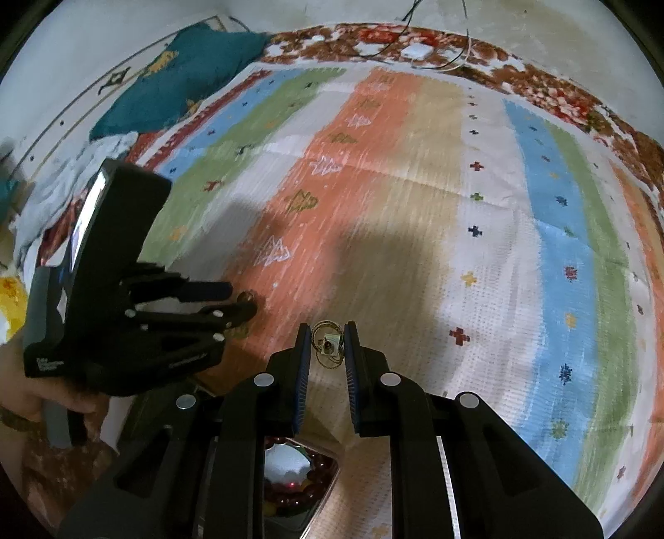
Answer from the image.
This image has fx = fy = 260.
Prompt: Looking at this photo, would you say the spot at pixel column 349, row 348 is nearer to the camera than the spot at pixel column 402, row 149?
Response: yes

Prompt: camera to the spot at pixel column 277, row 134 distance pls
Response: 35.7 cm

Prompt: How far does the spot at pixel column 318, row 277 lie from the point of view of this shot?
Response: 23.3 cm

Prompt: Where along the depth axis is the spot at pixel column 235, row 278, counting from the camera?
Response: 24.1 cm

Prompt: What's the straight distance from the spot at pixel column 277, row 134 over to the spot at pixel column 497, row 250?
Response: 34.9 cm

